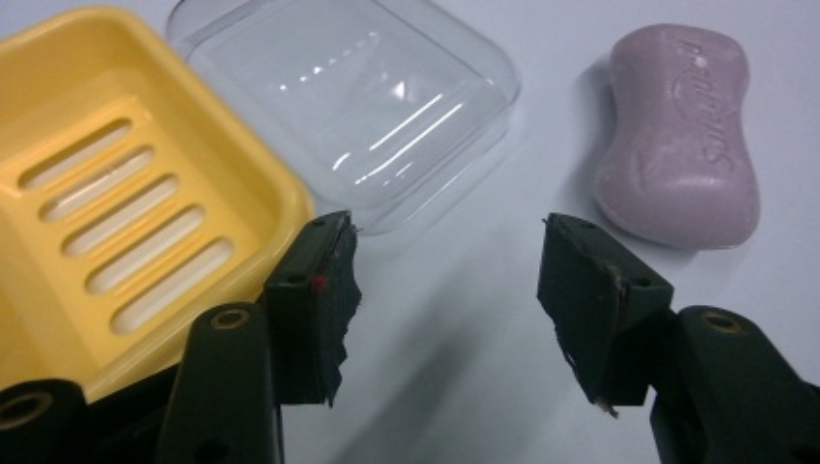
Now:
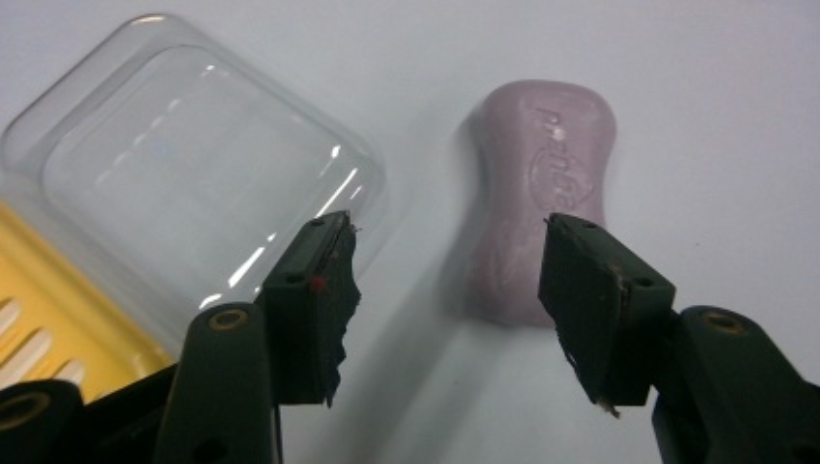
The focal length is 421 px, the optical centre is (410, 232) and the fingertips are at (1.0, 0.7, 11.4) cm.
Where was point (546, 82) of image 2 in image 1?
[684, 26]
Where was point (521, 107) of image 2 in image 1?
[662, 38]
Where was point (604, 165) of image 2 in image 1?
[743, 94]
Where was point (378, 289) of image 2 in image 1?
[481, 206]
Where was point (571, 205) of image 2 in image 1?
[716, 119]
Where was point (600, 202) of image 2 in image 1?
[739, 120]
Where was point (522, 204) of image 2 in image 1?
[665, 113]
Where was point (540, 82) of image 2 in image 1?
[678, 25]
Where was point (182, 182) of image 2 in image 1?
[314, 83]
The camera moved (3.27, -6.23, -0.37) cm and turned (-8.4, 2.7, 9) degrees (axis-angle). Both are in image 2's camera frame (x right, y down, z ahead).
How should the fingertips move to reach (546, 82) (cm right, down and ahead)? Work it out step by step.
Match in image 1: (684, 26)
Lens distortion: small
Corrected for the turn = (684, 26) rotated by (8.4, -2.7, -9) degrees = (639, -93)
Shift in y = -93 - 82 = -175 px
Pixels from centre = -93 - 232 = -325 px
Depth = (focal length * move down - pixels from centre * move ahead) / shift = (421 * (-6.23) - (-325) * (-0.37)) / (-175) = (-2622.83 - 120.25) / (-175) = -2743.08 / (-175) = 15.7 cm
Right of the camera = (x - centre x) * depth / focal length = (546 - 410) * 15.7 / 421 = 5.1 cm
Down from the camera = (y - centre y) * depth / focal length = (82 - 232) * 15.7 / 421 = -5.6 cm
From the fingertips = (right, down, depth) - fingertips = (5.1, -5.6, 15.7) - (1.0, 0.7, 11.4) = (4.1, -6.3, 4.3) cm
Is that point where the fingertips would close? no
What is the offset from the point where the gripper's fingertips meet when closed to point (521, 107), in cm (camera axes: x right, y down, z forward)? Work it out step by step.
Match in image 1: (662, 38)
Lens distortion: small
Corrected for the turn = (662, 38) rotated by (8.4, -2.7, -9) degrees = (617, -76)
Shift in y = -76 - 107 = -183 px
Pixels from centre = -76 - 232 = -308 px
Depth = (focal length * move down - pixels from centre * move ahead) / shift = (421 * (-6.23) - (-308) * (-0.37)) / (-183) = (-2622.83 - 113.96) / (-183) = -2736.79 / (-183) = 15.0 cm
Right of the camera = (x - centre x) * depth / focal length = (521 - 410) * 15.0 / 421 = 4.0 cm
Down from the camera = (y - centre y) * depth / focal length = (107 - 232) * 15.0 / 421 = -4.5 cm
From the fingertips = (right, down, depth) - fingertips = (4.0, -4.5, 15.0) - (1.0, 0.7, 11.4) = (3.0, -5.2, 3.6) cm
Is that point where the fingertips would close? no
